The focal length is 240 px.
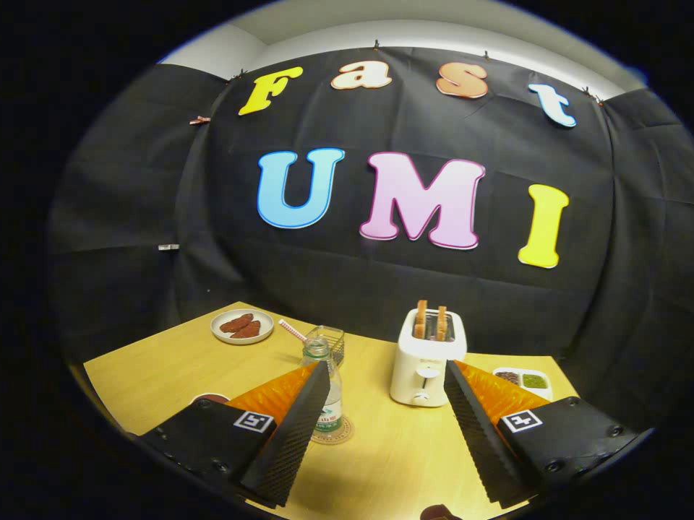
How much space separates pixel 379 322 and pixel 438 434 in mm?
476

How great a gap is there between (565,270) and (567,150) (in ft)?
1.608

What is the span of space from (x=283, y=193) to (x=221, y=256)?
43.1 centimetres

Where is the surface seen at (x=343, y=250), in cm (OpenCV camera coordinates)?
(-1.3, -3.2, 72.8)

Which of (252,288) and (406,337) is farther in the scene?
(252,288)

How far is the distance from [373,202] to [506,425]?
680 mm

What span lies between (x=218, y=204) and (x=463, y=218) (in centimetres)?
93.2

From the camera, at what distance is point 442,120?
0.578 meters

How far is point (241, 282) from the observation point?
0.903 metres

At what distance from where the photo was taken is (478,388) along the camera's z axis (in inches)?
3.52

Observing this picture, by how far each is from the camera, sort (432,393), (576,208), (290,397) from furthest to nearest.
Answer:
(576,208) → (432,393) → (290,397)

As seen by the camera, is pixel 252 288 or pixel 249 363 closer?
pixel 249 363

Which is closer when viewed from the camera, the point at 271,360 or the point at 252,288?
the point at 271,360

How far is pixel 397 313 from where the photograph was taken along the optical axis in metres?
0.701

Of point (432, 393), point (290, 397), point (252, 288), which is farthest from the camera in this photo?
point (252, 288)

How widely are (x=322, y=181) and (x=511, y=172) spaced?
0.590m

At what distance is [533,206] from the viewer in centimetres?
52.7

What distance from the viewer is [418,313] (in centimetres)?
39.4

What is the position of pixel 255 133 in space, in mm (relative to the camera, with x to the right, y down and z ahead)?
(-401, -587, 785)

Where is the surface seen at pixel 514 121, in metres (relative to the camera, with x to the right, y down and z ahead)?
(0.511, -0.544, 0.499)

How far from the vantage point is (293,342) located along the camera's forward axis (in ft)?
2.020

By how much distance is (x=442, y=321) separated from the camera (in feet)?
1.321

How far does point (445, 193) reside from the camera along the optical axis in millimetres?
606
